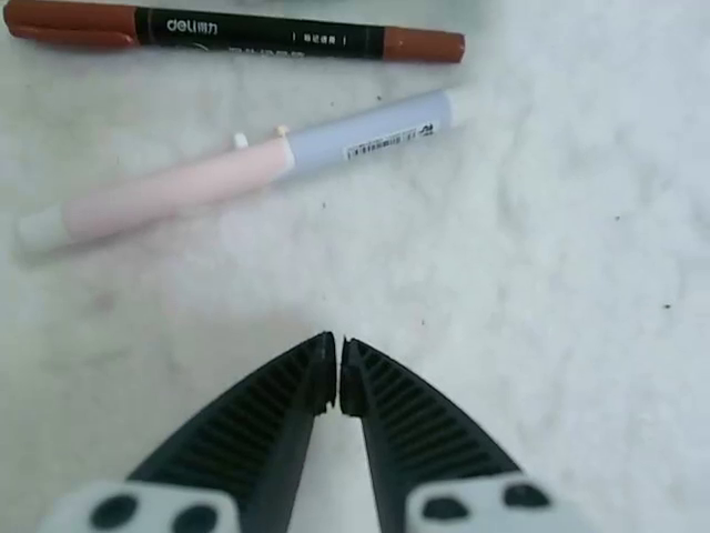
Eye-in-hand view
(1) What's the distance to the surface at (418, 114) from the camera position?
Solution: Around 157 mm
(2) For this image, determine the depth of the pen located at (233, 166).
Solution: Around 152 mm
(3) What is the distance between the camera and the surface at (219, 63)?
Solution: Around 164 mm
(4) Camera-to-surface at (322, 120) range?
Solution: Around 162 mm
